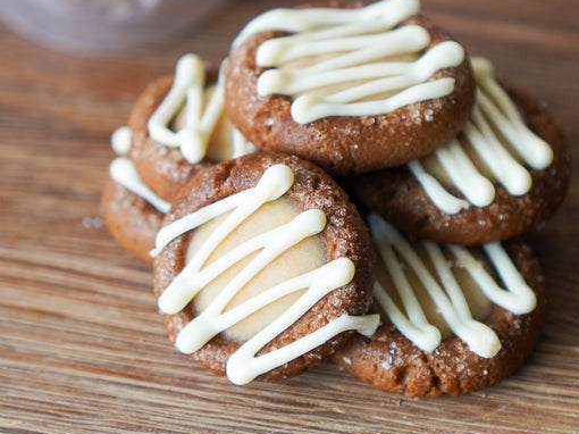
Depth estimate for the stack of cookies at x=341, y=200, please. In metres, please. 0.282m
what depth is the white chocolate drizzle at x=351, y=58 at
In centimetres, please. 29.8cm
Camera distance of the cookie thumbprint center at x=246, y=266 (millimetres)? 281mm
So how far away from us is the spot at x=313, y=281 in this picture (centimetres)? 27.6cm
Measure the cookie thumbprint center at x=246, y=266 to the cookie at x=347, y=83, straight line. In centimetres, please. 4.2cm
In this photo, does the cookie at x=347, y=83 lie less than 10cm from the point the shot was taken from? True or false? false
